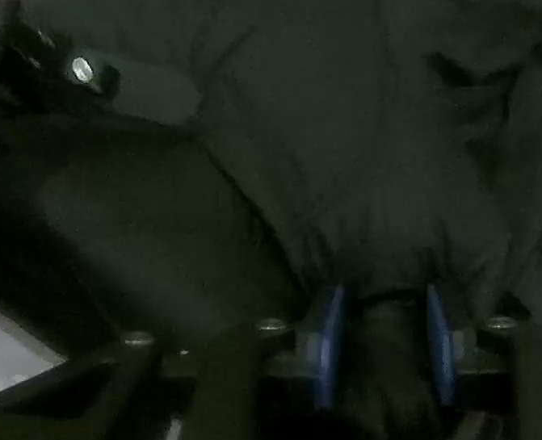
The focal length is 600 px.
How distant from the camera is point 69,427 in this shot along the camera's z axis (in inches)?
2.67

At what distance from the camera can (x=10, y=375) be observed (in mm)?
202

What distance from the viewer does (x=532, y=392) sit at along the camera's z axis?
0.072 m

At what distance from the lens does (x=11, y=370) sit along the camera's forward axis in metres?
0.203

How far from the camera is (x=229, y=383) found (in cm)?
8.0

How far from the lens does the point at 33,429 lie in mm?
67
